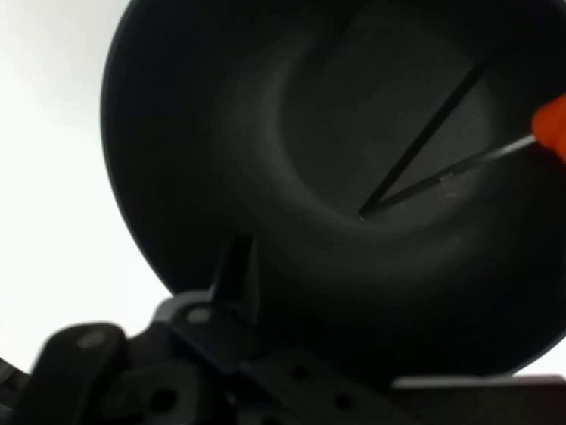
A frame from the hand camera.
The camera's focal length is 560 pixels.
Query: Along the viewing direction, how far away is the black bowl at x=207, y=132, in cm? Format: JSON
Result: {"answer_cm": 27.3}
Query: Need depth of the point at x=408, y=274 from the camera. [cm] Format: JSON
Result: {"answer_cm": 27.6}
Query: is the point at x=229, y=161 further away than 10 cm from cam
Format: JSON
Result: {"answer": true}
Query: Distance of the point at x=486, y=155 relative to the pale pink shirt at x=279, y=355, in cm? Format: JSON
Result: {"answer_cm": null}
